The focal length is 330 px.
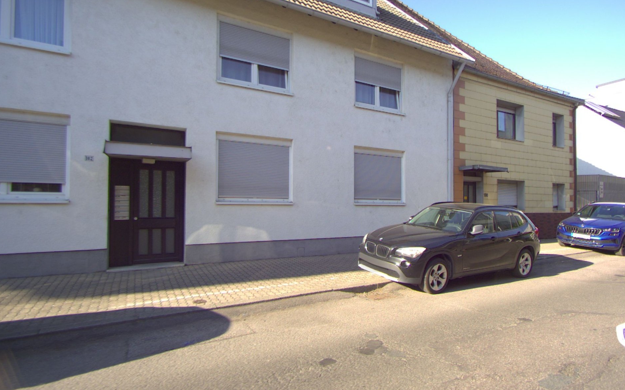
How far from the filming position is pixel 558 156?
48.0 ft

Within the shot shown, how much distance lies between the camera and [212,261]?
7551mm

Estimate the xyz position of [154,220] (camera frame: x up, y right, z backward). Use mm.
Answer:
(-541, -3498, -7263)

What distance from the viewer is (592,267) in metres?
8.29

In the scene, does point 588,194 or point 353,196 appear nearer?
point 353,196

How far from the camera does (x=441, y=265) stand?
5.79 m

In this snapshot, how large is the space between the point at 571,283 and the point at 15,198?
1103cm

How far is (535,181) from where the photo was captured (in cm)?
1377

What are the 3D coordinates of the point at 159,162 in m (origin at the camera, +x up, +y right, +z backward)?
(0.61, -3.00, -6.46)

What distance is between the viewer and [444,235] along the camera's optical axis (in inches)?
245

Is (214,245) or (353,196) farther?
(353,196)

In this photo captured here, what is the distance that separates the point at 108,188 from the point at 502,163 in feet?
43.0

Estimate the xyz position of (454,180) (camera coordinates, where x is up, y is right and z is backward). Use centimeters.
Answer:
(50, 497, -1139)

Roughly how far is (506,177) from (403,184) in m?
5.47

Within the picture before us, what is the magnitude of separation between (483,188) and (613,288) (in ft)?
20.7

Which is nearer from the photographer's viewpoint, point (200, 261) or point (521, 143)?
point (200, 261)

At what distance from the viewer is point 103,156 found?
19.7ft

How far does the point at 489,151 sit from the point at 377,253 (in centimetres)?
867

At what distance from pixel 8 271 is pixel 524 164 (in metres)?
16.2

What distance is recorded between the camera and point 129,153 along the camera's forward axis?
244 inches

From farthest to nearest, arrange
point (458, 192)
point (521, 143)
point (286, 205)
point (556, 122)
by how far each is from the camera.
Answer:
point (556, 122), point (521, 143), point (458, 192), point (286, 205)

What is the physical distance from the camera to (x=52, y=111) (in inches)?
245

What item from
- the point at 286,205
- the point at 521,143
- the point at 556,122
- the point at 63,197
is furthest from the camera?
the point at 556,122
